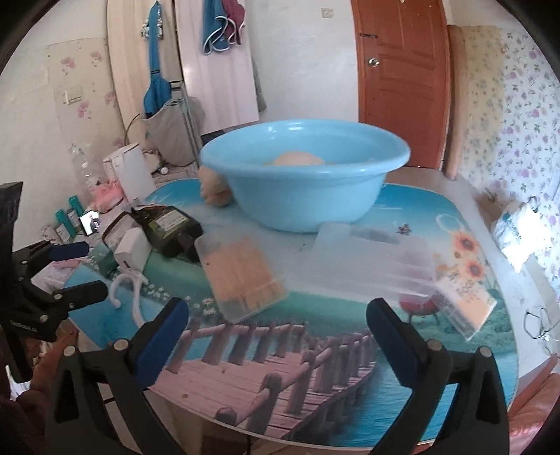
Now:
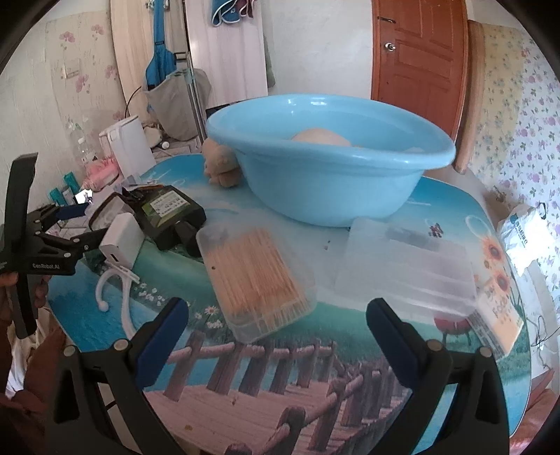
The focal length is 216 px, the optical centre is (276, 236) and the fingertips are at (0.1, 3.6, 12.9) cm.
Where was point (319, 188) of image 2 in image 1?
[293, 201]
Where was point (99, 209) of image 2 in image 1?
[111, 225]
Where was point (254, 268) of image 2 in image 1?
[241, 268]
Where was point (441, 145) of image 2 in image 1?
[398, 152]
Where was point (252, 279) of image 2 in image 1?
[240, 277]
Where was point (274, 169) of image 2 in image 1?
[256, 189]
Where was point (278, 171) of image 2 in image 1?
[260, 190]
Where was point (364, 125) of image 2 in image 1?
[335, 143]
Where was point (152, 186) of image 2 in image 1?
[157, 206]
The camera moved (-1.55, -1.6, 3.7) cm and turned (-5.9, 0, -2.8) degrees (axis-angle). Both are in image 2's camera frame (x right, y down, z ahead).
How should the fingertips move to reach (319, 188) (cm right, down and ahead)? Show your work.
Match in image 1: (293, 201)
Lens distortion: too large to triangulate
Estimated depth ≈ 13.4 cm
Right of the camera ≈ 2.8 cm
Down from the camera ≈ -3.1 cm
Offset = (right, down, depth) - fingertips = (2.8, -3.1, 13.4) - (0.1, 3.6, 12.9) = (2.7, -6.7, 0.5) cm
Between the fingers? no
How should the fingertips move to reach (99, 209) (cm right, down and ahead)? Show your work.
Match in image 1: (111, 225)
Lens distortion: too large to triangulate
Estimated depth ≈ 17.3 cm
Right of the camera ≈ -19.0 cm
Down from the camera ≈ -2.9 cm
Offset = (right, down, depth) - fingertips = (-19.0, -2.9, 17.3) - (0.1, 3.6, 12.9) = (-19.1, -6.5, 4.4) cm
Between the fingers? no
